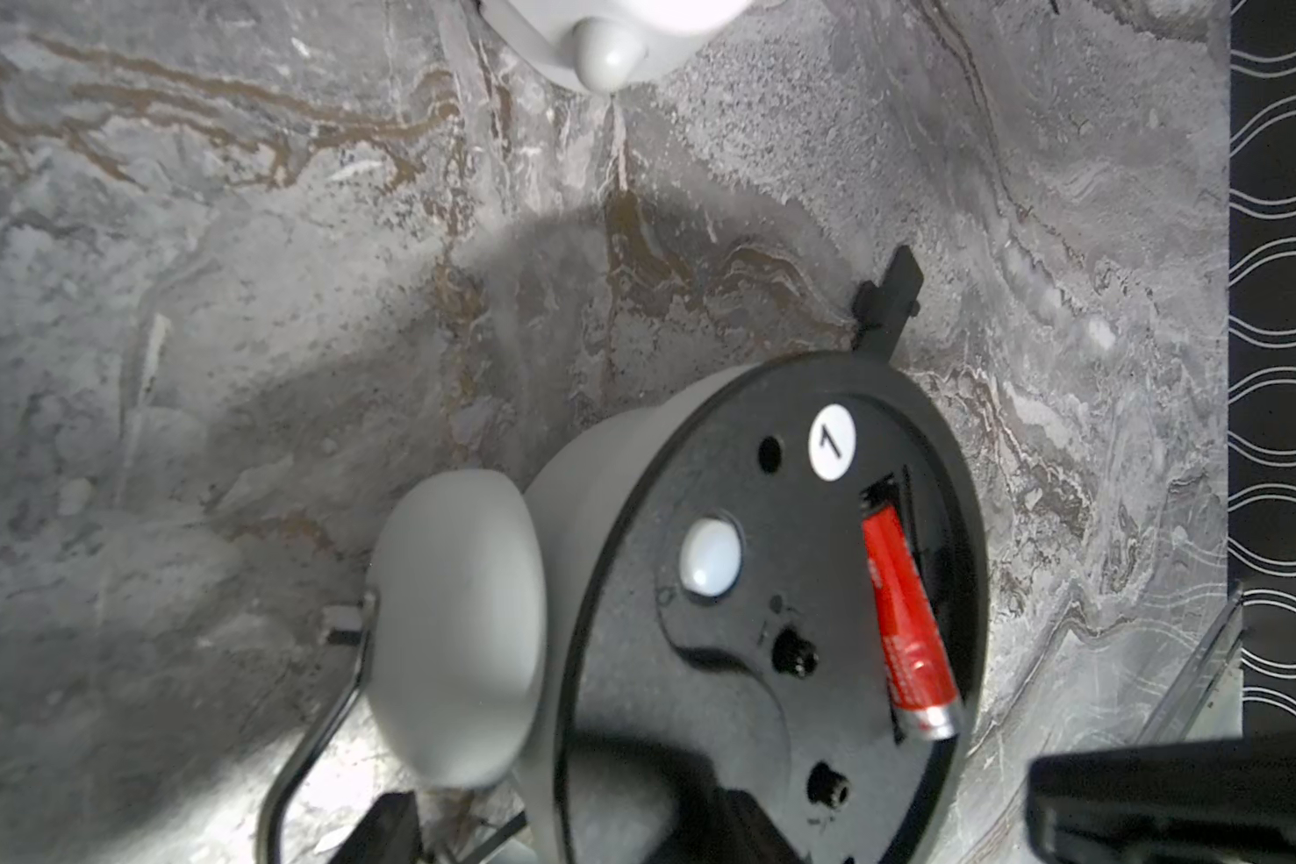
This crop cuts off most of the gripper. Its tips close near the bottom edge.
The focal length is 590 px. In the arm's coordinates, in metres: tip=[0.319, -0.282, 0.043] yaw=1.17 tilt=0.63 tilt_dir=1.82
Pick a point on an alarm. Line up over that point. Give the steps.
Alarm: pixel (693, 673)
Going straight down, the gripper lands at: (565, 831)
Offset right in the image: about 0.018 m
Offset up in the image: about 0.025 m
Image right, in the arm's axes = (cos(yaw), sin(yaw)) = (cos(1.17), sin(1.17)) = (0.390, 0.921)
Image up, in the arm's axes = (-sin(yaw), cos(yaw)) = (-0.921, 0.390)
Move = offset right * image right + offset up * image up = 0.018 * (0.390, 0.921) + 0.025 * (-0.921, 0.390) = (-0.016, 0.026) m
New position = tip + move = (0.319, -0.282) + (-0.016, 0.026) = (0.303, -0.256) m
Distance to move = sqrt((-0.016)^2 + 0.026^2) = 0.031 m
Lined up before the move (within 0.02 m)? 0.031 >= 0.02, so no
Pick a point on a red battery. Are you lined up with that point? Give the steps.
Red battery: pixel (908, 629)
Going straight down, the gripper lands at: (565, 831)
Offset right in the image: about 0.069 m
Offset up in the image: about 0.024 m
Image right, in the arm's axes = (cos(yaw), sin(yaw)) = (cos(1.17), sin(1.17)) = (0.390, 0.921)
Image up, in the arm's axes = (-sin(yaw), cos(yaw)) = (-0.921, 0.390)
Move = offset right * image right + offset up * image up = 0.069 * (0.390, 0.921) + 0.024 * (-0.921, 0.390) = (0.005, 0.073) m
New position = tip + move = (0.319, -0.282) + (0.005, 0.073) = (0.324, -0.209) m
Distance to move = sqrt(0.005^2 + 0.073^2) = 0.073 m
Lined up (within 0.02 m)? 0.073 >= 0.02, so no
